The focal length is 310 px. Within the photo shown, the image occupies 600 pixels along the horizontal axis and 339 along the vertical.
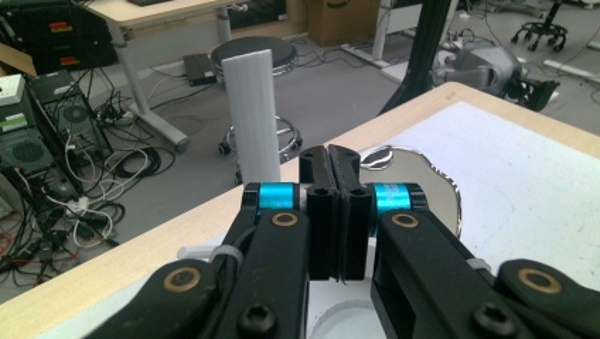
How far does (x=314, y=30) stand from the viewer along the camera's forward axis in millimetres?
2533

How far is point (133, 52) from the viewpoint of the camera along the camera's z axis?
150.8 cm

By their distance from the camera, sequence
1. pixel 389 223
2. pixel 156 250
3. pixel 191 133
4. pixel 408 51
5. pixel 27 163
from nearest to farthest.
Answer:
pixel 389 223
pixel 156 250
pixel 27 163
pixel 191 133
pixel 408 51

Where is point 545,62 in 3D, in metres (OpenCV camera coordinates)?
(1.786, -0.780, 2.219)

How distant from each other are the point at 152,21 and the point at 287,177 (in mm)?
947

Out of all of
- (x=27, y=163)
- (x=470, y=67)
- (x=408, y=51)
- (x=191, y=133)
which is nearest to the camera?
(x=27, y=163)

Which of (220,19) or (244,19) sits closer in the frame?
(220,19)

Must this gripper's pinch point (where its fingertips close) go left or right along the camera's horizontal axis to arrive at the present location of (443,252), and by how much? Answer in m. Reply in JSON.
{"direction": "right", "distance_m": 0.020}

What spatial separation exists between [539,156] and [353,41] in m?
2.32

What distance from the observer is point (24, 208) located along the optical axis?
1.15m

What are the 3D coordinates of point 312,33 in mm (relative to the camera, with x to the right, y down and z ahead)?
(99, -1162, 2603)

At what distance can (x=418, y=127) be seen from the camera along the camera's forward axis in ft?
1.76

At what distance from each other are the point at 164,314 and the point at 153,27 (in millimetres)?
1782

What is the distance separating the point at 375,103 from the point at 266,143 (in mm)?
1792

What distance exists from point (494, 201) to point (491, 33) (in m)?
3.01

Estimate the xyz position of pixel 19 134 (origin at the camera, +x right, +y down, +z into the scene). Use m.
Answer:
(-0.967, -0.120, 1.048)

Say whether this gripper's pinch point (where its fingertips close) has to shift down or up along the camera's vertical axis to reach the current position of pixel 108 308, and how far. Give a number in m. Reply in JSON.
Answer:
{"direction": "down", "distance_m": 0.129}

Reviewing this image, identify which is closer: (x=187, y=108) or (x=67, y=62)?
(x=187, y=108)

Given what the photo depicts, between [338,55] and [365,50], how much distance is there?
22.6cm

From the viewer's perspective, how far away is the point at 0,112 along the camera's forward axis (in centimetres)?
110.3

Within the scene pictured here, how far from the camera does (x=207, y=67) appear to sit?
2.12 m

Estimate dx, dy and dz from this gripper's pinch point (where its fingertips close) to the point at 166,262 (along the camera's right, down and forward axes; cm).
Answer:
(-16.0, 9.6, 23.0)

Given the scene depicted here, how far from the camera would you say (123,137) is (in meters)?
1.58

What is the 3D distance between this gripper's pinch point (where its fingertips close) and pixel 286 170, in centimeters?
36.4

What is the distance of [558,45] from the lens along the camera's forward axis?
2456mm

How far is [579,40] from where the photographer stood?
258.7 cm

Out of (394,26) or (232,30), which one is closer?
(394,26)
